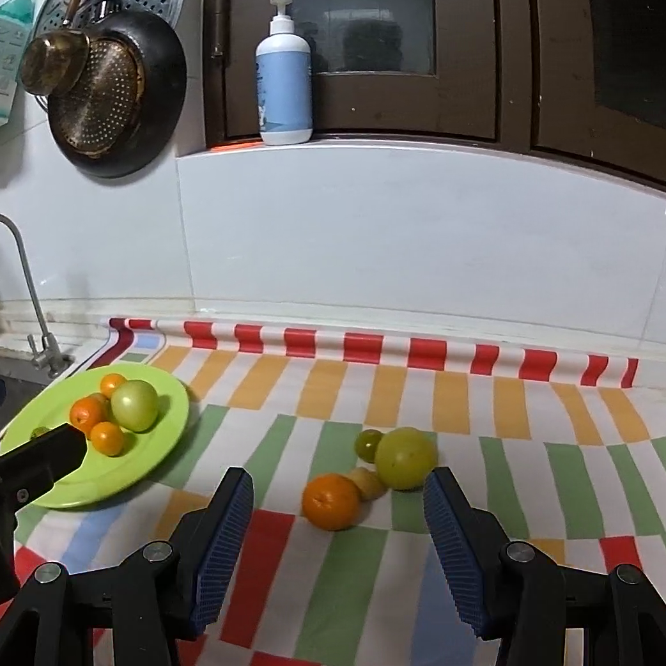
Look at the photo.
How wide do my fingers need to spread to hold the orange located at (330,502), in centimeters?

4.0 cm.

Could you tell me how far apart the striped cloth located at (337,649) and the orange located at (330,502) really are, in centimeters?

10.1 cm.

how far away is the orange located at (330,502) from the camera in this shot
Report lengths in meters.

0.258 m.

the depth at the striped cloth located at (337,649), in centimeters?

19.2 cm.

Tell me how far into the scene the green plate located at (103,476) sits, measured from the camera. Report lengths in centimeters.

29.2 cm.

